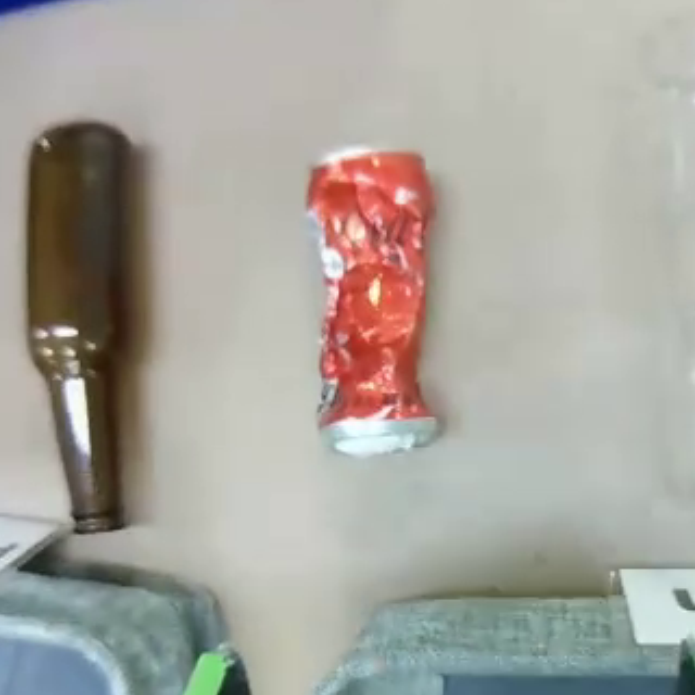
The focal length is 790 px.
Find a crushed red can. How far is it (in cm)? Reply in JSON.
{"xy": [368, 196], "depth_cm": 31.1}
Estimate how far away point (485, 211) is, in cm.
35.4
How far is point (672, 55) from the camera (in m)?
0.344
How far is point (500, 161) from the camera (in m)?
0.353
